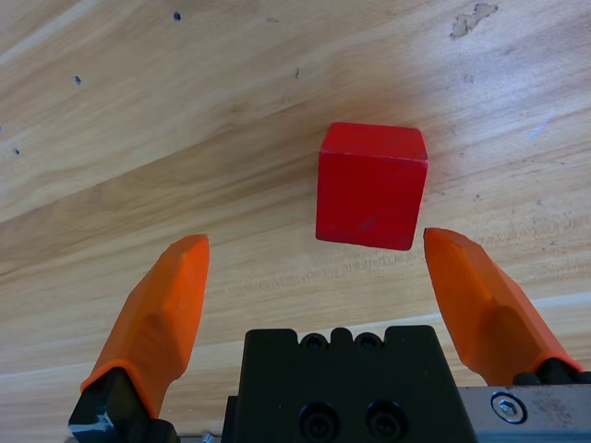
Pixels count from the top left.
What distance is the red cube located at column 371, row 186 from the camera at? [cm] A rough figure will do. Return JSON. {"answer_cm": 14}
Which one is closer to the lens, pixel column 160, row 365 or pixel column 567, row 267, in this image? Return JSON. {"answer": "pixel column 160, row 365"}
Give me the depth of pixel column 510, row 321. [cm] A rough figure will do. Return JSON. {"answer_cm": 9}
the depth at pixel column 584, row 278? [cm] A rough figure will do. Return JSON. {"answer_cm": 18}
How far does pixel column 181, row 193 lie from the point of view of this shot? [cm] A rough figure will do. Return JSON. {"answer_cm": 21}
Along the viewing direction, how far away is pixel column 362, row 303? [cm] A rough figure will do. Return JSON. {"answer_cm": 22}
Checking: how far is pixel column 130, row 29 from my camera right now? [cm] A rough figure will do. Return JSON. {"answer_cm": 17}
Find the real distance, not the image one, between pixel column 181, row 193 and the red cube located at column 371, row 186. [cm] A rough figure will do. Return JSON. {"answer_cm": 12}
